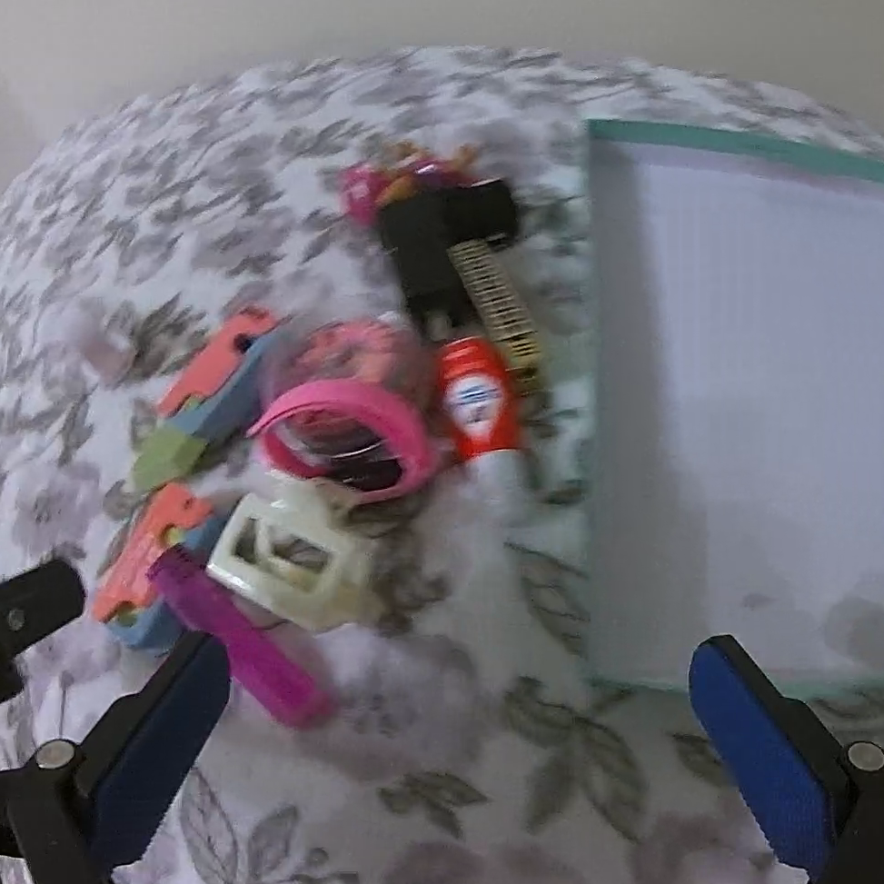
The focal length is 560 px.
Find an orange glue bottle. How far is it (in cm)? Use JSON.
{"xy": [478, 401], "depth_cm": 20.7}
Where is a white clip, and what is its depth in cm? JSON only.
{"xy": [326, 597], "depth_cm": 17.2}
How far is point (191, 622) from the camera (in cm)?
18.3
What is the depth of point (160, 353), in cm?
27.5
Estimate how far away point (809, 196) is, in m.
0.26
